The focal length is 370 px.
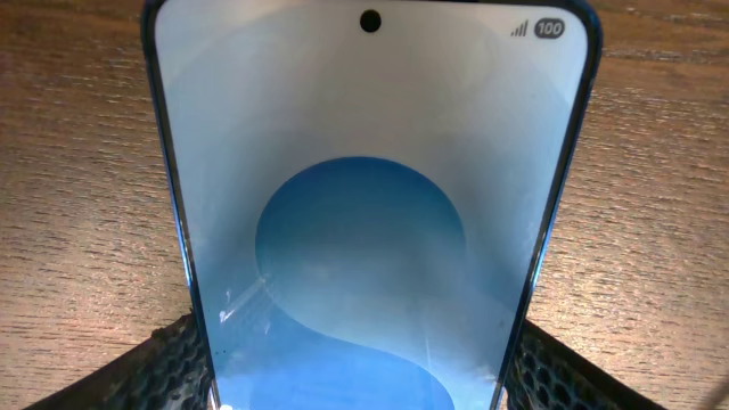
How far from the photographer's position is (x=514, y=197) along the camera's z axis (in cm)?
6.9

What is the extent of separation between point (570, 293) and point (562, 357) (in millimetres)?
22

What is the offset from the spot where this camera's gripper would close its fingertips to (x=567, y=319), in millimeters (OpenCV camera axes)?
(54, -4, 0)

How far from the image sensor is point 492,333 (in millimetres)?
82

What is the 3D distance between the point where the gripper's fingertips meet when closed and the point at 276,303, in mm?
27

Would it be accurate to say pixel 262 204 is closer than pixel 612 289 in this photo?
Yes

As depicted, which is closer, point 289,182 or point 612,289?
point 289,182

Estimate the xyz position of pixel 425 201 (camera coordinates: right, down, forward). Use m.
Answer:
(0.011, -0.001, 0.070)

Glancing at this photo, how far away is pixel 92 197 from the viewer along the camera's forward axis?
0.083 m

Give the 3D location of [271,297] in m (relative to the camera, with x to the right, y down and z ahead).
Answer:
(-0.020, 0.020, 0.080)

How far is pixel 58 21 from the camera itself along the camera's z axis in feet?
0.224

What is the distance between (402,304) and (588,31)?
0.060 metres

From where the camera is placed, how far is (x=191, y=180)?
70mm

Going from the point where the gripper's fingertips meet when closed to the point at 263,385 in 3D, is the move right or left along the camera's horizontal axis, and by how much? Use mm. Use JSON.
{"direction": "left", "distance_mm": 24}

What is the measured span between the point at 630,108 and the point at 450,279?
0.050 m

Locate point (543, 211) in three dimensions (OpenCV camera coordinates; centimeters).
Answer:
(3.4, 0.1, 7.0)

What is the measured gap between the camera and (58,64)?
0.234 ft

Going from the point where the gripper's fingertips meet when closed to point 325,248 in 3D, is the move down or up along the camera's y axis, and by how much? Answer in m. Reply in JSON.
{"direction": "up", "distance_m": 0.025}

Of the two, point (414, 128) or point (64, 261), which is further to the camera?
point (64, 261)

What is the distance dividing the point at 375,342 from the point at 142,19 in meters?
0.080

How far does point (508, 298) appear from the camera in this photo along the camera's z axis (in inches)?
3.09

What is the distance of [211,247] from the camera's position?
0.075 meters

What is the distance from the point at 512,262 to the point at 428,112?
0.035 m

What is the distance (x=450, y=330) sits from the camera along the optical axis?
3.25 inches

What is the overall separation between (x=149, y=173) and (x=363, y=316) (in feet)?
0.185
